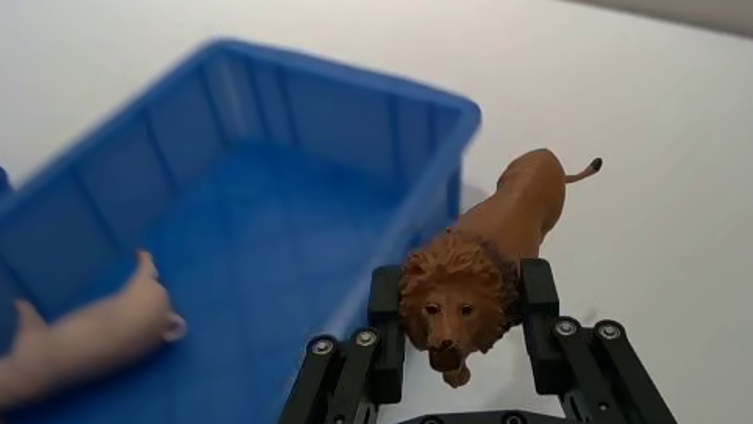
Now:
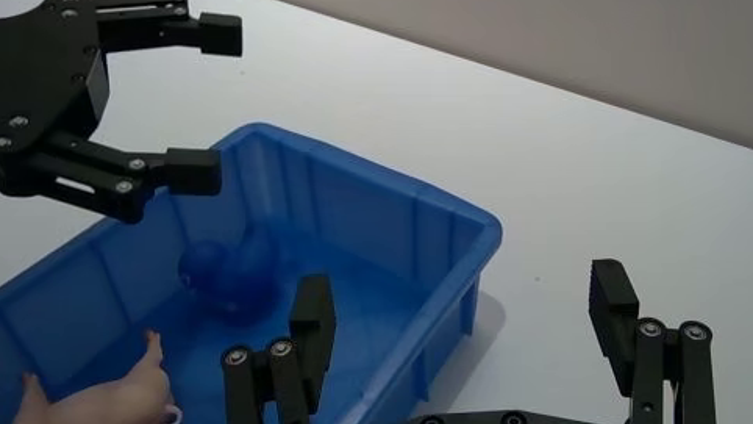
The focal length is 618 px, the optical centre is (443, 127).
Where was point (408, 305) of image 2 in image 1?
[394, 202]
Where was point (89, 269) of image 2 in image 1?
[68, 194]
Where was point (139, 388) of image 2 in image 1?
[138, 304]
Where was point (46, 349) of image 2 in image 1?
[35, 277]
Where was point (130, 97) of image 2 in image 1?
[78, 39]
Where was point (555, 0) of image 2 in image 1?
out of view
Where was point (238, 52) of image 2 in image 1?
moved
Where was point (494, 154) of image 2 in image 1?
[461, 57]
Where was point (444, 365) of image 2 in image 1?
hidden
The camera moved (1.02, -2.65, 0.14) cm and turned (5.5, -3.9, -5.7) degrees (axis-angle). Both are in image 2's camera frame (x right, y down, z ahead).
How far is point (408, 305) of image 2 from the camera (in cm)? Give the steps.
Match in image 1: (394, 202)
Lens distortion: small
Corrected for the turn = (394, 202) rotated by (-5.5, 3.9, 5.7) degrees = (425, 259)
Parallax in y = 259 − 305 = -46 px
Pixels from centre = 259 − 127 = 132 px
Depth = (focal length × move down − pixels from centre × move ahead) ÷ parallax = (618 × (-2.65) − 132 × 0.14) ÷ (-46) = (-1637.7 − 18.48) ÷ (-46) = -1656.18 ÷ (-46) = 36.0 cm
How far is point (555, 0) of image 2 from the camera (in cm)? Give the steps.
Match in image 1: out of view, so can't triangulate
Estimated depth ≈ 53.8 cm
